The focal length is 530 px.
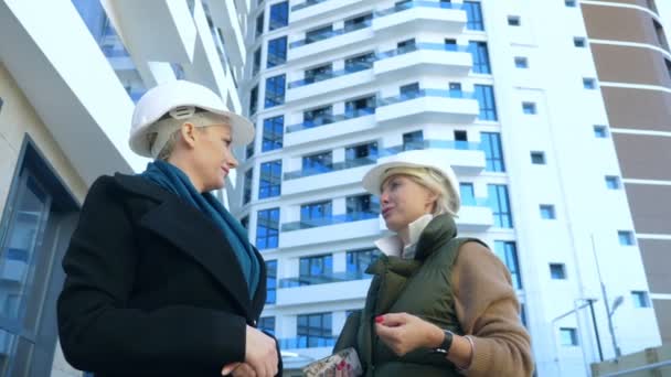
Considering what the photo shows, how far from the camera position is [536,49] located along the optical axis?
91.1ft

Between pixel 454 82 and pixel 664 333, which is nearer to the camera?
pixel 664 333

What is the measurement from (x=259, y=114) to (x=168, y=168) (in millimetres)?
28991

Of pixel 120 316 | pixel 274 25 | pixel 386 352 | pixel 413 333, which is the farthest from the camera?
pixel 274 25

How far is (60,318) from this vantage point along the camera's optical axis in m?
1.28

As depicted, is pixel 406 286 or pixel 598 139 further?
pixel 598 139

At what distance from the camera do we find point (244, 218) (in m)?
28.6

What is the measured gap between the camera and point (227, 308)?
1.43 m

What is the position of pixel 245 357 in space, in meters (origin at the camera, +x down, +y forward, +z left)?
(0.40, 1.25, 0.21)

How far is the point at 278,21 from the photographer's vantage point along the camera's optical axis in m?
32.6

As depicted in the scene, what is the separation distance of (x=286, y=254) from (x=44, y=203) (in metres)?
20.3

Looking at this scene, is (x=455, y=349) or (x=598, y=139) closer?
(x=455, y=349)

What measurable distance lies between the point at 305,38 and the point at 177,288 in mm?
30941

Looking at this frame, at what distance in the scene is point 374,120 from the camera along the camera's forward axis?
26.1 meters

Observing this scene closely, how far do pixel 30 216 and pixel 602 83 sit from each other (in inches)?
1133

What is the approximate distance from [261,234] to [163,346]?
2599 centimetres

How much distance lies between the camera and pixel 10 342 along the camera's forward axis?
4676 millimetres

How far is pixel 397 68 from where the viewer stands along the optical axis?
26.5 meters

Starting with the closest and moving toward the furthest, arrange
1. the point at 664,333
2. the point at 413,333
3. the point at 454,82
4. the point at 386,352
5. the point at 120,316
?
the point at 120,316 → the point at 413,333 → the point at 386,352 → the point at 664,333 → the point at 454,82

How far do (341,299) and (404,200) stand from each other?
2105 centimetres

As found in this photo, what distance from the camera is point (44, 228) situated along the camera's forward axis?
5574 mm

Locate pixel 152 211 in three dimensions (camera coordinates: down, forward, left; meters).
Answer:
(0.06, 1.42, 0.49)

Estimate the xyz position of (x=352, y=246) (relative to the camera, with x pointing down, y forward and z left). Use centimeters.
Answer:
(264, 2411, -78)
